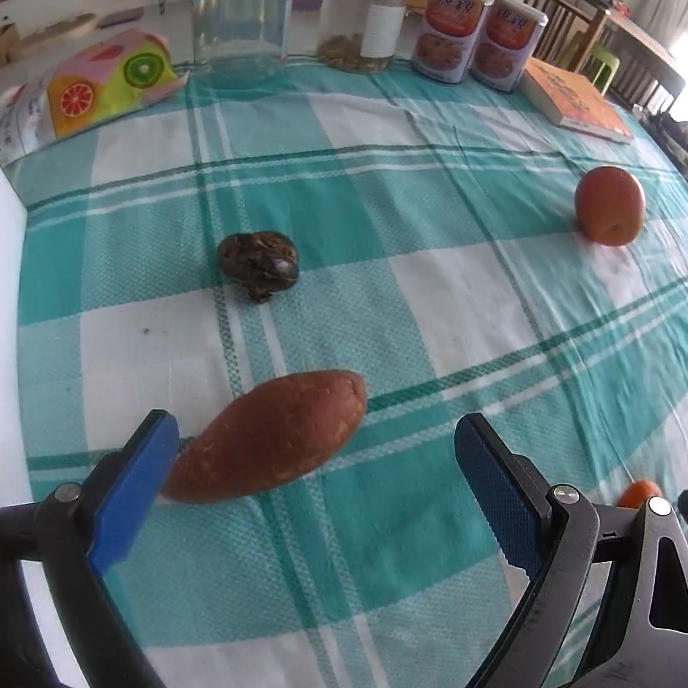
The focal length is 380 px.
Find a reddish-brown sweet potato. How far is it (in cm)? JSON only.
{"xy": [267, 438], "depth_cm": 12.6}
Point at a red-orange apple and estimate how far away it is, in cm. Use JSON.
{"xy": [611, 206], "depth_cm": 21.0}
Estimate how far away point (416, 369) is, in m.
0.18
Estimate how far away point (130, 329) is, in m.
0.17
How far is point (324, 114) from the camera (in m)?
0.27
